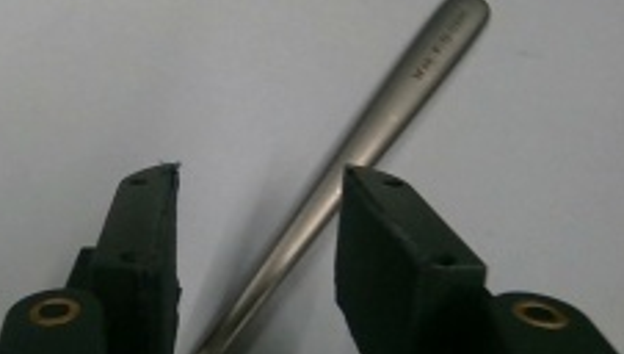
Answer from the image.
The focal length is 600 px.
How far does the camera sit from point (517,89)? No need to be exact.
=> approx. 17cm
Estimate the real-world distance between point (280,37) and point (23,56). No need to be exact.
=> approx. 7cm
Tell me the distance from the viewpoint to point (117,128). No need to be exact.
=> approx. 14cm
Tell me if point (23,56) is nearer to the camera than 7cm.
=> no
